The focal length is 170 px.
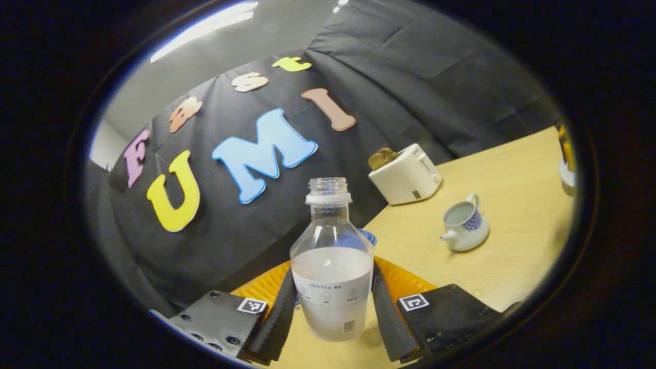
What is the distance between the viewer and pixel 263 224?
54.2 cm

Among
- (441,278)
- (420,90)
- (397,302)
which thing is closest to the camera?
(397,302)

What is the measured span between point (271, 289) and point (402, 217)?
507 millimetres

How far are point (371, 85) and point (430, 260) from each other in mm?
955

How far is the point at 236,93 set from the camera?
62.6 cm

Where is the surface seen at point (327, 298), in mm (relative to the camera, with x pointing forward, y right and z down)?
(86, -1, 85)

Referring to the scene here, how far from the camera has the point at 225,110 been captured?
595 millimetres

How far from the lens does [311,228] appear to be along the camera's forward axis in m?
0.113

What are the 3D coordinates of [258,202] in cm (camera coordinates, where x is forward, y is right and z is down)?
(55.4, -25.7, 6.6)

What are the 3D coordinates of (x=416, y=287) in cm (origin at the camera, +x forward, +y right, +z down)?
(7.7, 5.7, 7.5)

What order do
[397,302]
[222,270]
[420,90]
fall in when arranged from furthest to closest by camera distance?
[420,90]
[222,270]
[397,302]

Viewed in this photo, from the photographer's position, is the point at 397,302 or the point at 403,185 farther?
the point at 403,185

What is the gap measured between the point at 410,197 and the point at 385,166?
14.1cm

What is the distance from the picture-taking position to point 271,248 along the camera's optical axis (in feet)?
1.742

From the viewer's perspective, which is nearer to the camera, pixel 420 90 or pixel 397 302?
pixel 397 302

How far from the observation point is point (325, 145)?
66.4cm

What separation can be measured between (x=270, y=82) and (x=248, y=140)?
0.445m

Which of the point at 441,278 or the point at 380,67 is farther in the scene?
the point at 380,67

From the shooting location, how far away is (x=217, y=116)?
0.581 m

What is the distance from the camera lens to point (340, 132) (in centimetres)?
69.9

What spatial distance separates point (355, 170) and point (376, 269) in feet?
1.925

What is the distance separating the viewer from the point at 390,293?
3.04 inches

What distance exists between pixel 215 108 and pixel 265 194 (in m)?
0.590
